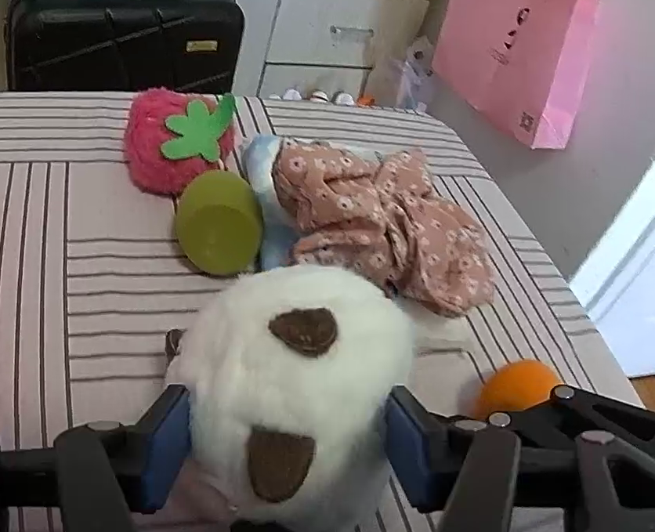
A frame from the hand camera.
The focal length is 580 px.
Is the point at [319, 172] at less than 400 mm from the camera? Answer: yep
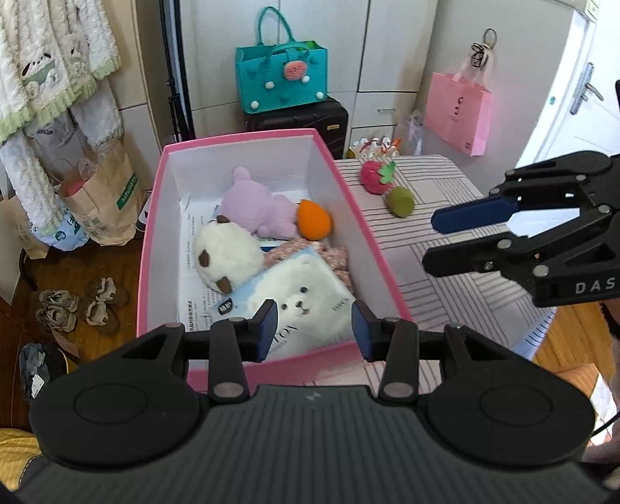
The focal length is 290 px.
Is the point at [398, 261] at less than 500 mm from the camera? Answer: yep
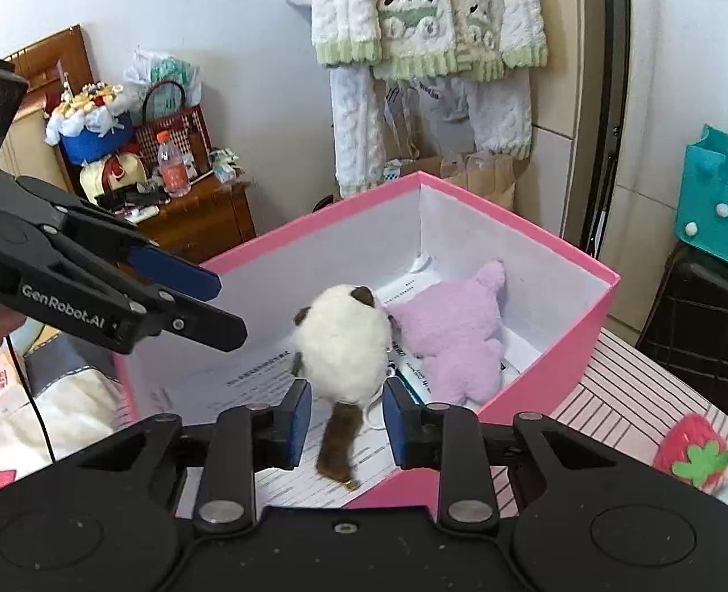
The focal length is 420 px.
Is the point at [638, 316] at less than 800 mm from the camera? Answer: nope
